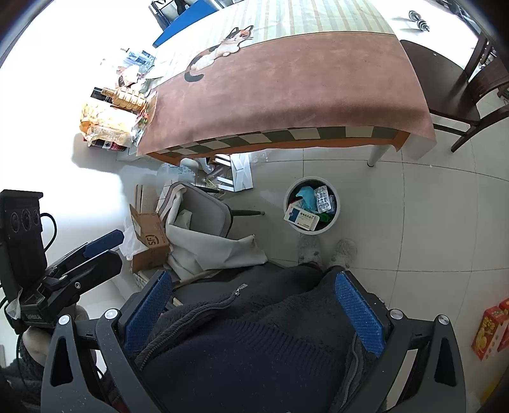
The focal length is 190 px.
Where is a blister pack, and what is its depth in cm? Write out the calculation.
Position in the image: (323, 199)
Edge pixels: (320, 186), (325, 212)
Span in the image = sqrt((325 - 320)^2 + (212 - 186)^2) = 26 px
Real span ≈ 11.4 cm
Distance from the camera = focal length * real span / span in the image = 190 * 11.4 / 26 = 83.3 cm
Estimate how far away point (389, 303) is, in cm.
83.8
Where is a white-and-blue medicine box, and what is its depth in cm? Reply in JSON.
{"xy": [301, 218], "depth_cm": 82.0}
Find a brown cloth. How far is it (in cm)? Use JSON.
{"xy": [286, 86], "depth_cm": 36.6}
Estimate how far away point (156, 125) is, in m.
0.588
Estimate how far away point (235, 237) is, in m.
1.314
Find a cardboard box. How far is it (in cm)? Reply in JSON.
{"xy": [149, 235], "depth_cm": 70.1}
